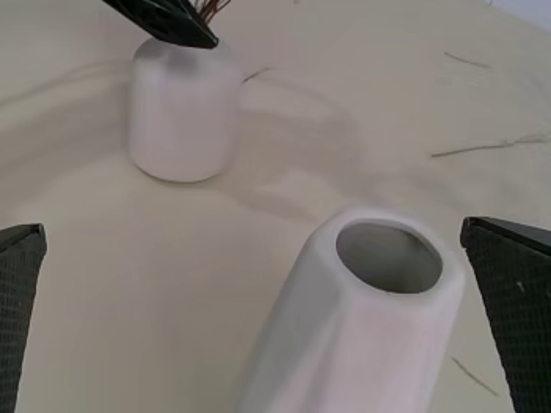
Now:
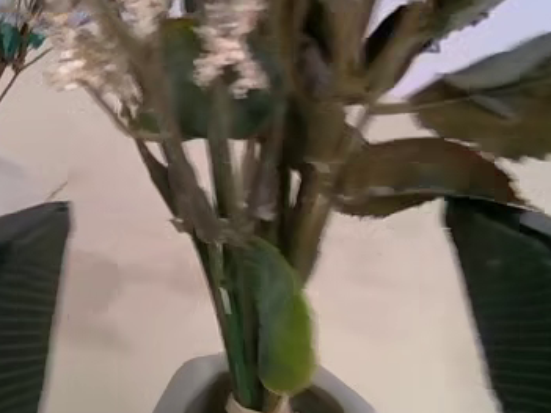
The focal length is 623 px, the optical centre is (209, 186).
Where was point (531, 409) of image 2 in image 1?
on the gripper
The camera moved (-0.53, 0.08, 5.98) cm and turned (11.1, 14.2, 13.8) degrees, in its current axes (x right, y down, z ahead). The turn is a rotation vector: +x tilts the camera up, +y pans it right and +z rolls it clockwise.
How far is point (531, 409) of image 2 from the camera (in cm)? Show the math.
Match in image 1: it moves with the camera, so can't triangulate
Depth by eye ≈ 7.8 cm
